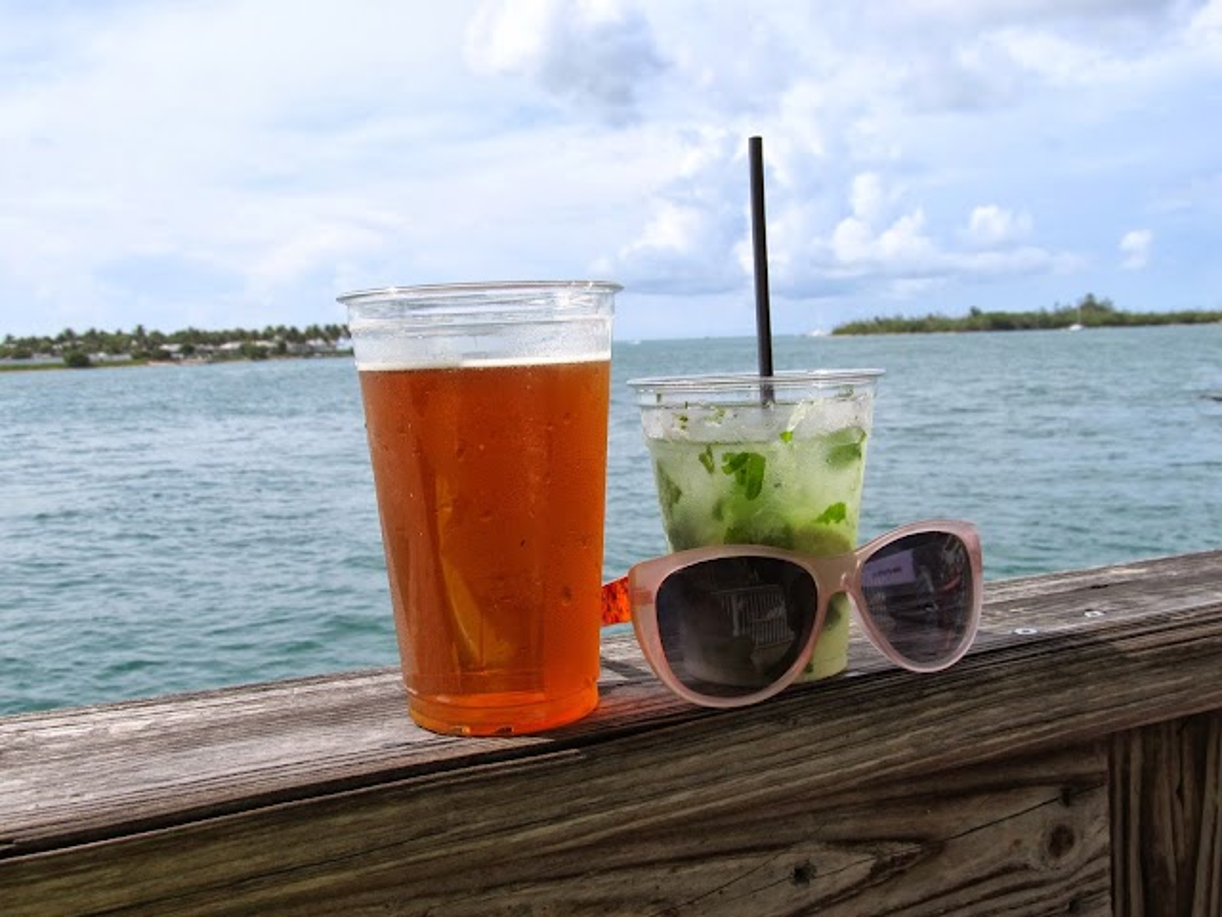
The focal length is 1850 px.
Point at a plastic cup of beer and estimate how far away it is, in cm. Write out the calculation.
Pixel: (489, 491)
Edges: (478, 285), (505, 732)
Span in the image = √((505 - 478)² + (732 - 285)²) = 448 px
True span ≈ 14.7 cm
Depth = focal length × true span / span in the image = 1850 × 14.7 / 448 = 60.7 cm
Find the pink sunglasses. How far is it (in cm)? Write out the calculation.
Pixel: (787, 604)
Edges: (604, 623), (982, 585)
Span in the image = √((982 - 604)² + (623 - 585)²) = 380 px
True span ≈ 13.1 cm
Depth = focal length × true span / span in the image = 1850 × 13.1 / 380 = 63.8 cm
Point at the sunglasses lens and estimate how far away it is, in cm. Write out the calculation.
Pixel: (736, 623)
Edges: (663, 648), (814, 595)
Span in the image = √((814 - 663)² + (648 - 595)²) = 160 px
True span ≈ 5.5 cm
Depth = focal length × true span / span in the image = 1850 × 5.5 / 160 = 63.6 cm
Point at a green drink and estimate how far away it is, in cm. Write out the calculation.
Pixel: (764, 469)
Edges: (680, 377), (848, 618)
Span in the image = √((848 - 680)² + (618 - 377)²) = 294 px
True span ≈ 10.3 cm
Depth = focal length × true span / span in the image = 1850 × 10.3 / 294 = 64.8 cm
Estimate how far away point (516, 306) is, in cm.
60.3
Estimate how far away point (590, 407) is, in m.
0.616
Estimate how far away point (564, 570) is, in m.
0.615
